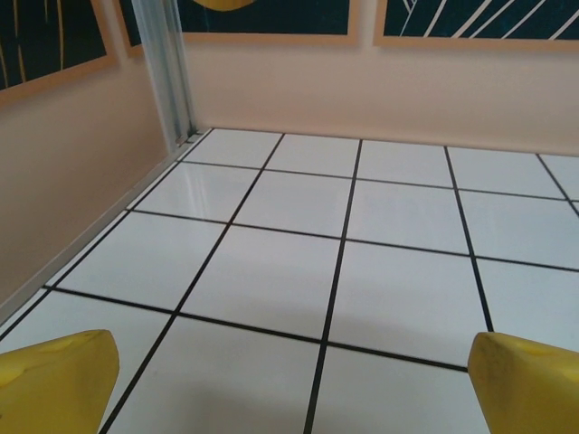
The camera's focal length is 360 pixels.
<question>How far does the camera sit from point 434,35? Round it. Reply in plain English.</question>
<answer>Point 434,35 sits 40cm from the camera.</answer>
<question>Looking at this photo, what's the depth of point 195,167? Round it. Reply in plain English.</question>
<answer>Measured from the camera, point 195,167 is 40cm away.</answer>
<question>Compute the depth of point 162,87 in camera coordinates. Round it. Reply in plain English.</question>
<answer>Relative to the camera, point 162,87 sits at a depth of 47cm.</answer>
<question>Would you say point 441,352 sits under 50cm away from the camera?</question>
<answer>yes</answer>
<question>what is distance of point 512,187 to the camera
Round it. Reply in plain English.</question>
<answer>Relative to the camera, point 512,187 sits at a depth of 35cm.</answer>
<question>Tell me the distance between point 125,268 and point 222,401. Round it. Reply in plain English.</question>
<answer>distance from point 125,268 to point 222,401 is roughly 14cm</answer>
